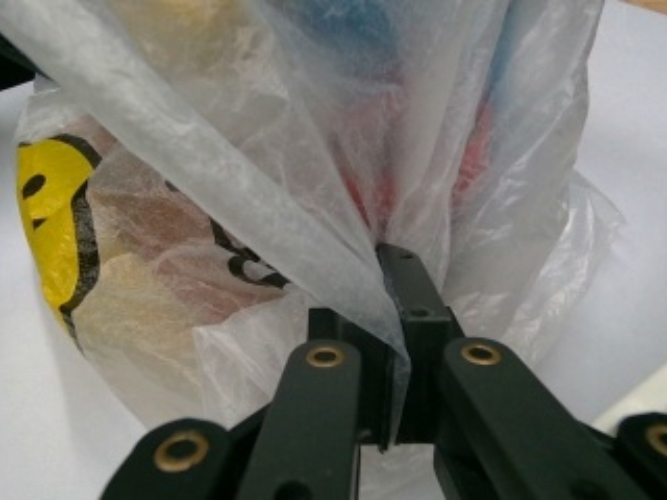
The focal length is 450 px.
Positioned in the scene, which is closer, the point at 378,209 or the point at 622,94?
the point at 378,209

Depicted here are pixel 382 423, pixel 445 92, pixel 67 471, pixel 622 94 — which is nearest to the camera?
pixel 382 423

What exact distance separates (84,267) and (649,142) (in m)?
0.266

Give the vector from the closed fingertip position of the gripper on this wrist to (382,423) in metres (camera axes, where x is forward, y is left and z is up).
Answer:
(-0.033, 0.001, -0.024)

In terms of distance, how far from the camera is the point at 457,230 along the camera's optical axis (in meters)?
0.151

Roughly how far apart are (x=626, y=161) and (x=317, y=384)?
22.5cm

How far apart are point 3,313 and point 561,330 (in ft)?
0.812

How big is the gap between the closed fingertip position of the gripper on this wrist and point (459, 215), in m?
0.053

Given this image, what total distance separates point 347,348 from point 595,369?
5.07 inches

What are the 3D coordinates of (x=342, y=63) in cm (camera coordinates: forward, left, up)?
(13.4, -0.3, 5.5)

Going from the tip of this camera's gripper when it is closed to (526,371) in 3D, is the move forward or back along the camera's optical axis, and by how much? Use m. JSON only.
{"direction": "back", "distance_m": 0.047}

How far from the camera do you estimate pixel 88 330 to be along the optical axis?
0.161 metres

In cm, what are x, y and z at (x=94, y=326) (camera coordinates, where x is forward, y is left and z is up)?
(16.1, 8.5, -2.7)

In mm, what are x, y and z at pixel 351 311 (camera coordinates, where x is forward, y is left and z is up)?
(85, -3, -11)

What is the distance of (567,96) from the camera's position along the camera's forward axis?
0.457ft

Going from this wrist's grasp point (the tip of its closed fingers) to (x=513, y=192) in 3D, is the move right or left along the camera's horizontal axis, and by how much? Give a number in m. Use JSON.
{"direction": "right", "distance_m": 0.050}

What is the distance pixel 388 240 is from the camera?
0.443 feet

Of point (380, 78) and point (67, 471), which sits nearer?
point (380, 78)

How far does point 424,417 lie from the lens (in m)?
0.078

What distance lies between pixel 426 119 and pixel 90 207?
124 millimetres

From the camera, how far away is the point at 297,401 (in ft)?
0.197

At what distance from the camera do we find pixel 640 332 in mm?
166

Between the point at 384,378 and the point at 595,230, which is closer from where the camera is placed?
the point at 384,378

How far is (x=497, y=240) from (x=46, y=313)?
20.1 centimetres

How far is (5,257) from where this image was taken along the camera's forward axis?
24.0cm

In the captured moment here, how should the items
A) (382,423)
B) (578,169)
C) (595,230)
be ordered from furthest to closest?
(578,169) → (595,230) → (382,423)

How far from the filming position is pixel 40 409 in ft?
0.588
